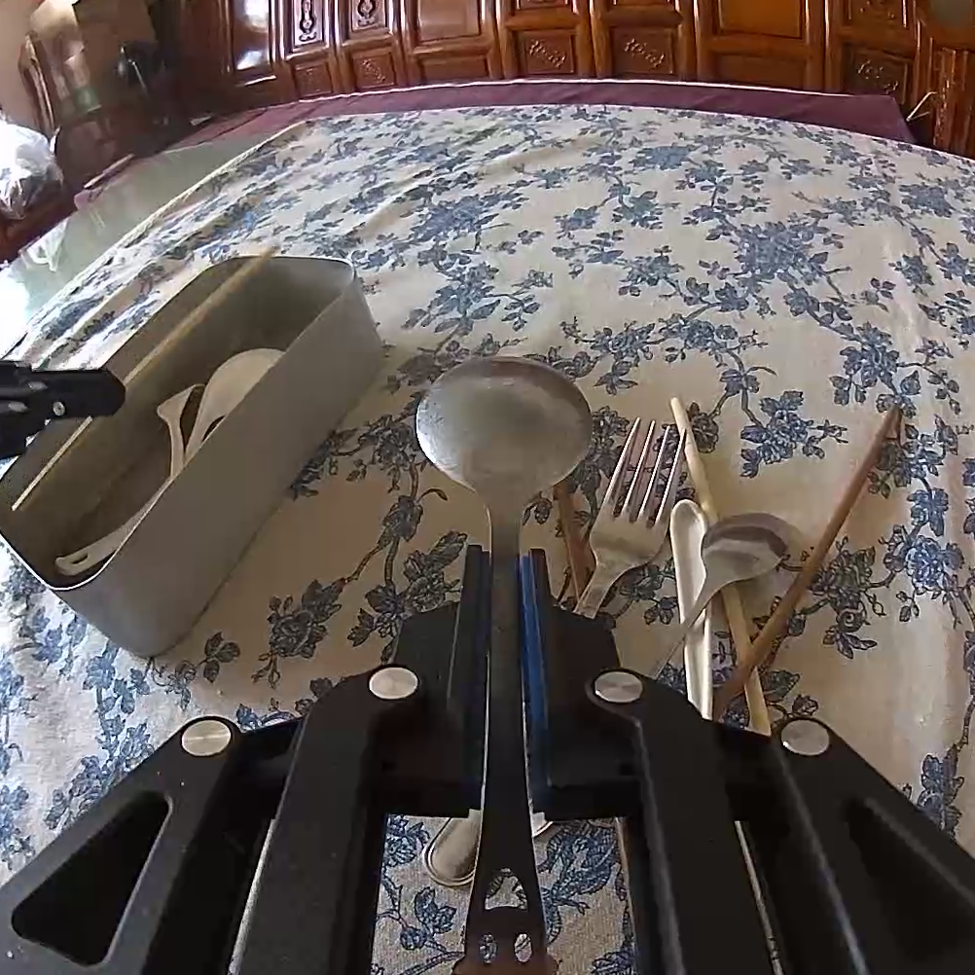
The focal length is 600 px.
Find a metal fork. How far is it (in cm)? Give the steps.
Pixel: (629, 534)
Opposite edges: (599, 510), (666, 536)
Span in pixels = sqrt((666 - 599)**2 + (536 - 510)**2) = 72 px
Physical span ~ 2.8 cm
Depth = focal length * physical span / span in pixels = 600 * 2.8 / 72 = 23.3 cm
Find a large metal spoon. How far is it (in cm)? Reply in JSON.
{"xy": [498, 424], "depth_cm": 15.2}
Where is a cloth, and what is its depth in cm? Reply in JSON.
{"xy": [834, 270], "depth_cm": 31.7}
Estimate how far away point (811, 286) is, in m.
0.309
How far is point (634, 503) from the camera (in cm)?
22.6
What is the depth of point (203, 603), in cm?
21.6
